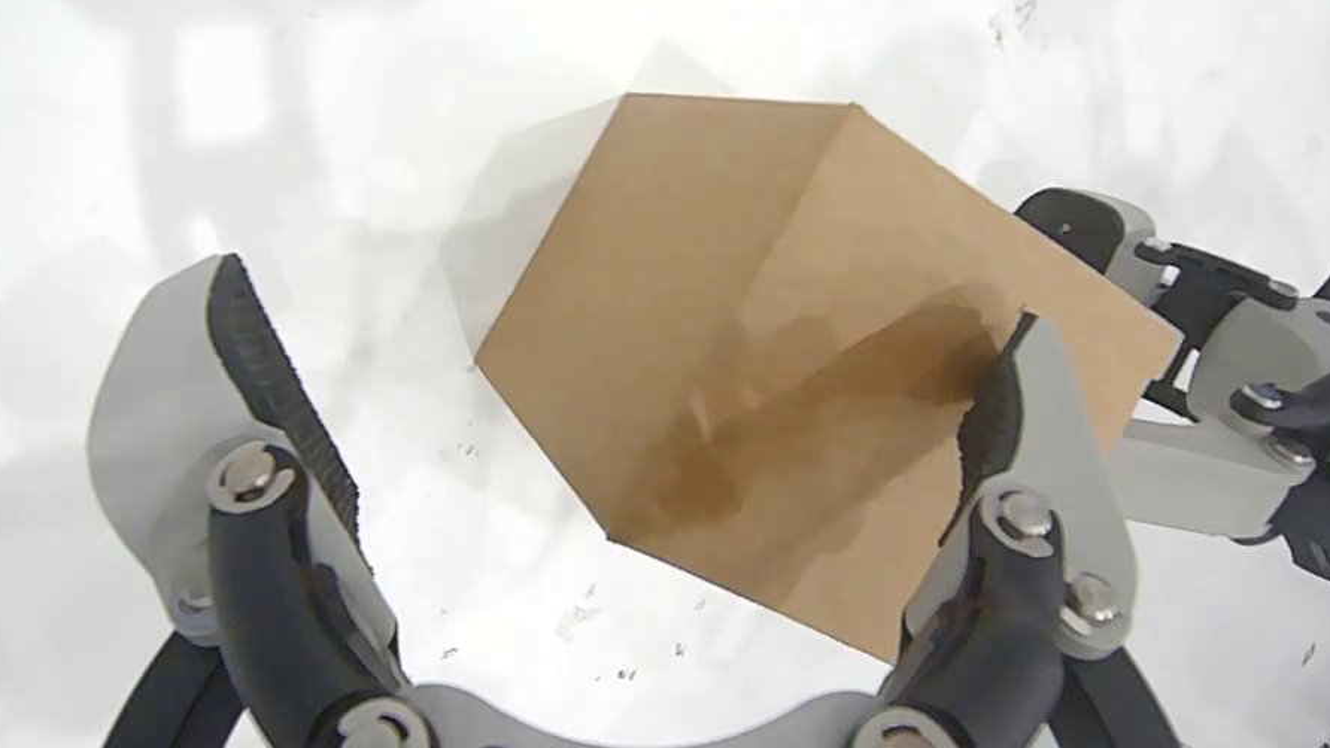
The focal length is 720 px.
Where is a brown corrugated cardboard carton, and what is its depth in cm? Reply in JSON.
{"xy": [747, 338], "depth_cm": 11.5}
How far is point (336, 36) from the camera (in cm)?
14.7
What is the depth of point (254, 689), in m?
0.067
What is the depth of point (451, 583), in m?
0.197
